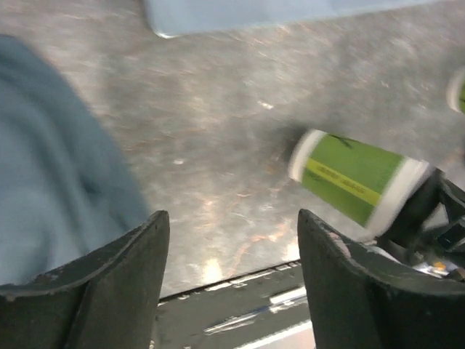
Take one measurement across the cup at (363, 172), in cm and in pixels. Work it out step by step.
Real size ≈ 12.2 cm
Opposite edges: (306, 132), (404, 202)
Size in pixels = sqrt((404 - 306)^2 + (202 - 132)^2) = 120 px
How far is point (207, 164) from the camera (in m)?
0.331
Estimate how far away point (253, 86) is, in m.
0.322
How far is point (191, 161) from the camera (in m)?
0.323
